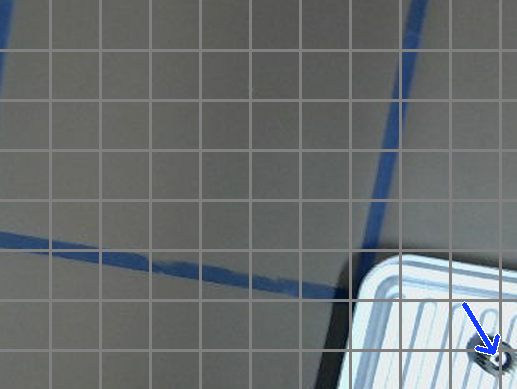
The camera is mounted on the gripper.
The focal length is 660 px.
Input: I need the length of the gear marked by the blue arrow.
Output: About 32 mm.
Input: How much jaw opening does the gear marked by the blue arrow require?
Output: About 21 mm.
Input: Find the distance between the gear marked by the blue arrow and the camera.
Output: About 410 mm.
